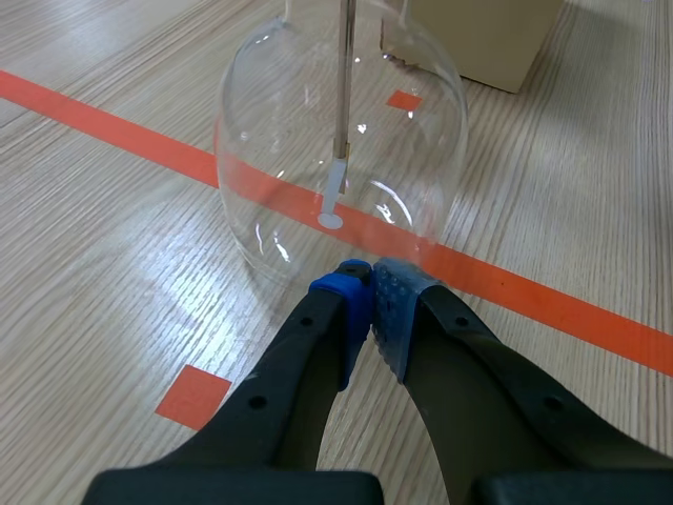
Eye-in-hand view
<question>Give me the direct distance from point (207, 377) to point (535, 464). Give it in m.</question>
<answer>0.118 m</answer>
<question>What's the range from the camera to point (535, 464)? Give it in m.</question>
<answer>0.075 m</answer>
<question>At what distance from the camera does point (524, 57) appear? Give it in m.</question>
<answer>0.255 m</answer>
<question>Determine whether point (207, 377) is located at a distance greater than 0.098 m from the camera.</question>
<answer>yes</answer>
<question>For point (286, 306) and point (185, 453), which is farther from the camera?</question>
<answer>point (286, 306)</answer>
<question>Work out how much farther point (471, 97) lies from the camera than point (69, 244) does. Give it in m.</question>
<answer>0.085 m</answer>
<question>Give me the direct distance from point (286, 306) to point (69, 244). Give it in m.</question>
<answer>0.105 m</answer>
